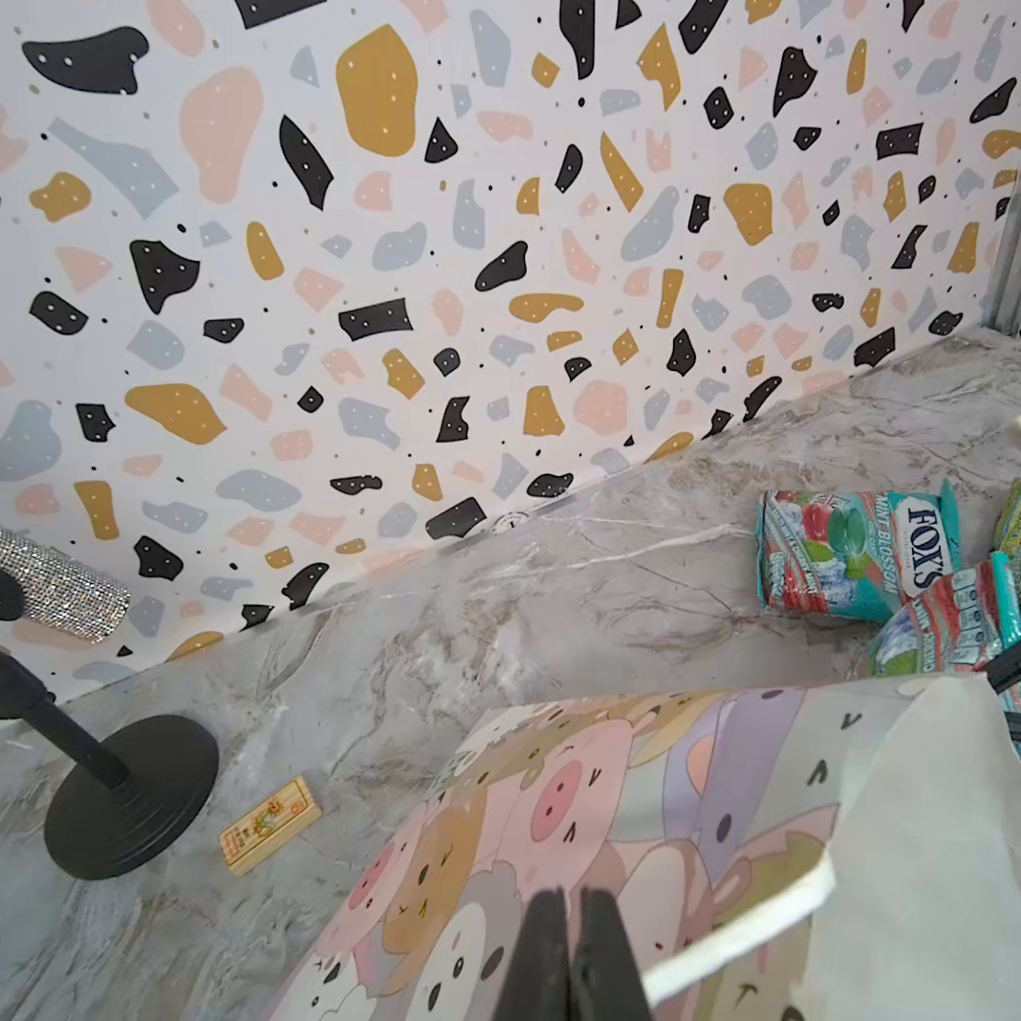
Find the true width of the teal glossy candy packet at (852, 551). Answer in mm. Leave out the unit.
145

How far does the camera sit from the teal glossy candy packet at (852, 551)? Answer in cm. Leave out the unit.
47.8

